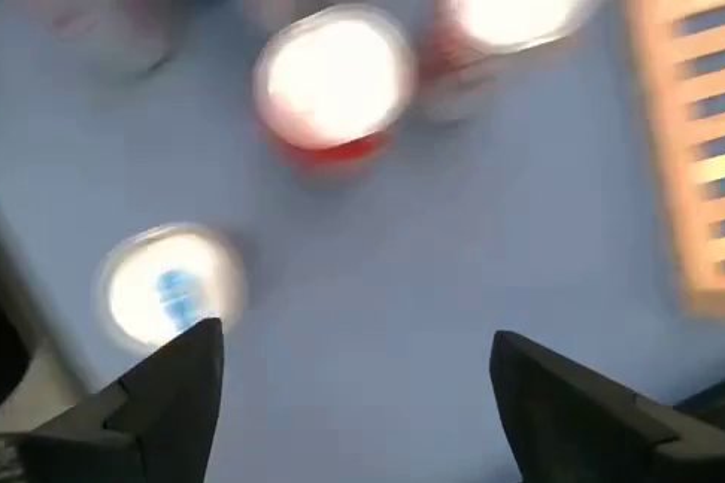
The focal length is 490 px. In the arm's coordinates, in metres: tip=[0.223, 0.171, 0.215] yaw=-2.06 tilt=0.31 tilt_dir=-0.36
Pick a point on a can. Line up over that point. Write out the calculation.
Can: pixel (336, 61)
Where the gripper would land: (348, 281)
Offset right in the image ~ -0.008 m
Offset up in the image ~ 0.104 m
Image right, in the arm's axes = (cos(yaw), sin(yaw)) = (cos(-2.06), sin(-2.06)) = (-0.470, -0.883)
Image up, in the arm's axes = (-sin(yaw), cos(yaw)) = (0.883, -0.470)
Move = offset right * image right + offset up * image up = -0.008 * (-0.470, -0.883) + 0.104 * (0.883, -0.470) = (0.096, -0.042) m
Goal = tip + move = (0.223, 0.171) + (0.096, -0.042) = (0.319, 0.129) m
Distance to move = sqrt(0.096**2 + (-0.042)**2) = 0.105 m
Lined up before the move (within 0.02 m)? 0.105 >= 0.02, so no
